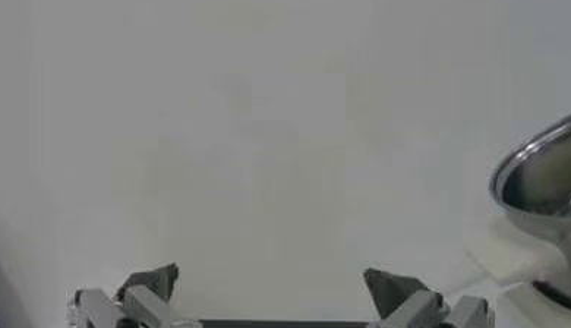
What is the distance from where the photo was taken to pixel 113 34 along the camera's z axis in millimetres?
709

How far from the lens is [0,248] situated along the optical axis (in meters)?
0.78

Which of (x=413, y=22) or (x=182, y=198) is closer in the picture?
(x=413, y=22)

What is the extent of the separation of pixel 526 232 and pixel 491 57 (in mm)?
378

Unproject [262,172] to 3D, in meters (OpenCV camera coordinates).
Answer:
(-0.036, 0.012, 0.724)

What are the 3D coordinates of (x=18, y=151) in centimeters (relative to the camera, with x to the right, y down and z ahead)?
(-43.2, -2.0, 74.9)

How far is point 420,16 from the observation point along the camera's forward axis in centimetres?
67.3

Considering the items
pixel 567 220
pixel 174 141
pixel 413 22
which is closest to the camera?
pixel 567 220

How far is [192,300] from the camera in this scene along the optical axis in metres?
0.76

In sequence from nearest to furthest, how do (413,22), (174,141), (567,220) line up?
(567,220)
(413,22)
(174,141)

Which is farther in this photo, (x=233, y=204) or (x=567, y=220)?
(x=233, y=204)

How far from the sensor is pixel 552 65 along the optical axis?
2.201 ft

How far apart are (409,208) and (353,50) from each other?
0.789ft

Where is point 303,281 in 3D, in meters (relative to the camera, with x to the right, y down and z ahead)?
(0.026, 0.180, 0.742)

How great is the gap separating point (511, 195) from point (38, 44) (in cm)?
68.0

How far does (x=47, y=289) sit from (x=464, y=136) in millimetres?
699

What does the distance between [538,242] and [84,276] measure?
2.208ft

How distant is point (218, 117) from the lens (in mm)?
717

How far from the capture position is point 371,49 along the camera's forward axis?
685mm

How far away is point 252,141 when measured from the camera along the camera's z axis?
718 millimetres

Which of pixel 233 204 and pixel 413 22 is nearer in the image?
pixel 413 22

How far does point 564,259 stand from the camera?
1.091ft

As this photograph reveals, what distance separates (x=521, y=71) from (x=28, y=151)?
0.74 meters
